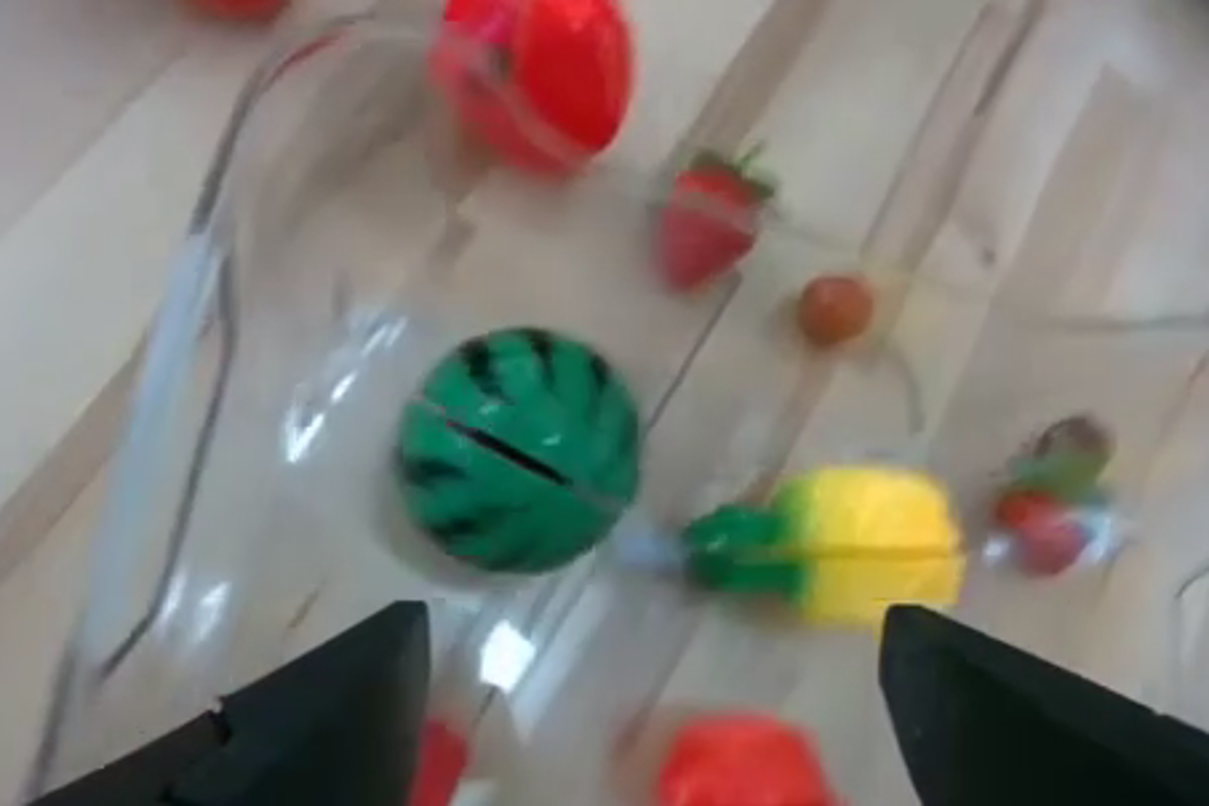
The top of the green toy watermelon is 5.3 centimeters above the work surface.
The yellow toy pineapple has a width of 4.3 centimeters.
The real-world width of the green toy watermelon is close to 5.8 centimeters.
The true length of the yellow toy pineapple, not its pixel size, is 7.8 centimeters.
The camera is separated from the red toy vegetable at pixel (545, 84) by 23.8 centimeters.
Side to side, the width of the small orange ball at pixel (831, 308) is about 2.4 centimeters.
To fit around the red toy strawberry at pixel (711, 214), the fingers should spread 2.9 centimeters.
